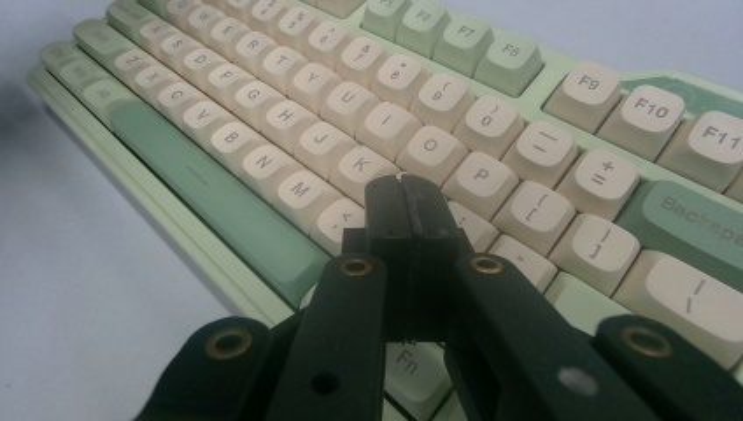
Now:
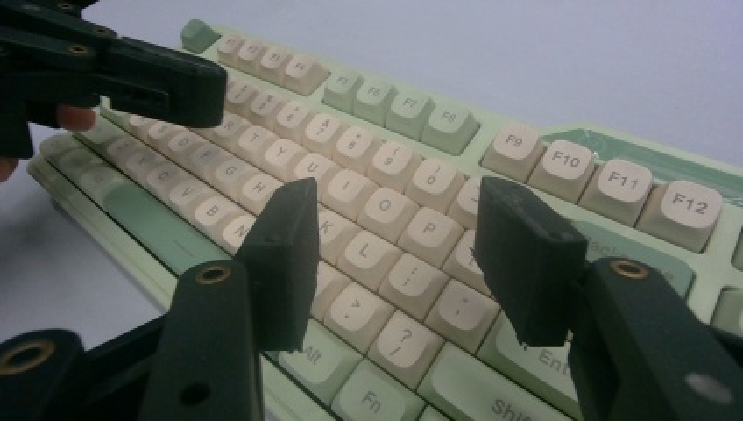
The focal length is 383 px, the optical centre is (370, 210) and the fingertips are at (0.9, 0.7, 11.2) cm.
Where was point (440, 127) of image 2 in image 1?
[501, 61]
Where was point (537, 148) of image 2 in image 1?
[614, 94]
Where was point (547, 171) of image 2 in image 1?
[626, 120]
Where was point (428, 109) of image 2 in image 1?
[487, 40]
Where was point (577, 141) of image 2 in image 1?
[665, 88]
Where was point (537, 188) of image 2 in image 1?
[607, 141]
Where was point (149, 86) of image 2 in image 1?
out of view
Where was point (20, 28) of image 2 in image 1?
out of view
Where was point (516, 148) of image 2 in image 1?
[590, 91]
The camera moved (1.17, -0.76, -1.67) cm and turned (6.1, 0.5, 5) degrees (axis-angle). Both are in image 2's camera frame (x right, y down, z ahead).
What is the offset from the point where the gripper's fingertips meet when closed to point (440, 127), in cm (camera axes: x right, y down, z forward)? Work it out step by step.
Match in image 1: (501, 61)
Lens distortion: small
With the camera's turn undone = (501, 61) rotated by (-6.1, -0.5, -5) degrees = (481, 96)
Parallax in x = 481 - 440 = 41 px
Pixels from centre = 481 - 370 = 111 px
Depth = (focal length * move right - pixels from centre * move ahead) / parallax = (383 * 1.17 - 111 * (-1.67)) / 41 = (448.11 - (-185.37)) / 41 = 633.48 / 41 = 15.5 cm
Right of the camera = (x - centre x) * depth / focal length = (440 - 370) * 15.5 / 383 = 2.8 cm
Down from the camera = (y - centre y) * depth / focal length = (127 - 210) * 15.5 / 383 = -3.4 cm
From the fingertips = (right, down, depth) - fingertips = (2.8, -3.4, 15.5) - (0.9, 0.7, 11.2) = (1.9, -4.1, 4.3) cm
Between the fingers? no
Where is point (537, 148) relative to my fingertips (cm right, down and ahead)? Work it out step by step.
Match in image 1: (614, 94)
Lens distortion: small
With the camera's turn undone = (614, 94) rotated by (-6.1, -0.5, -5) degrees = (594, 118)
Parallax in x = 594 - 537 = 57 px
Pixels from centre = 594 - 370 = 224 px
Depth = (focal length * move right - pixels from centre * move ahead) / parallax = (383 * 1.17 - 224 * (-1.67)) / 57 = (448.11 - (-374.08)) / 57 = 822.19 / 57 = 14.4 cm
Right of the camera = (x - centre x) * depth / focal length = (537 - 370) * 14.4 / 383 = 6.3 cm
Down from the camera = (y - centre y) * depth / focal length = (148 - 210) * 14.4 / 383 = -2.3 cm
From the fingertips = (right, down, depth) - fingertips = (6.3, -2.3, 14.4) - (0.9, 0.7, 11.2) = (5.4, -3.0, 3.2) cm
Between the fingers? no
